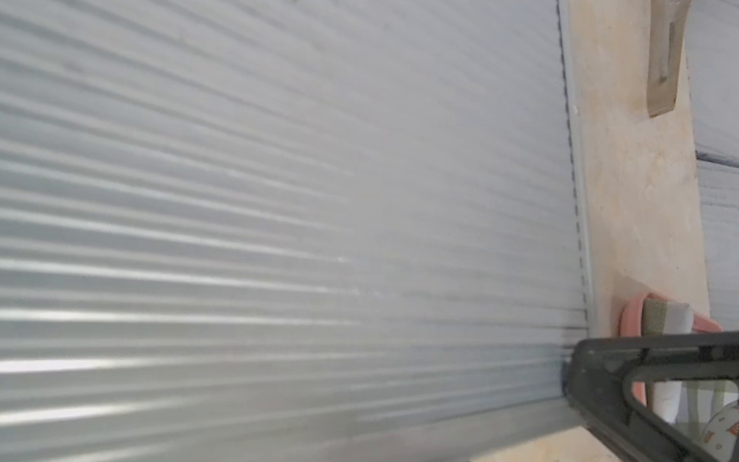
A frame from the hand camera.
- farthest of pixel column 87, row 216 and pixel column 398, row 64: Pixel column 398, row 64.
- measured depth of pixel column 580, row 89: 34.2 centimeters.
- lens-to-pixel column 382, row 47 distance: 10.6 centimeters.
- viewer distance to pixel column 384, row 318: 9.2 centimeters.
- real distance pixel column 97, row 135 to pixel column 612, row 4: 43.9 centimeters.
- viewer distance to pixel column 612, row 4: 41.8 centimeters.
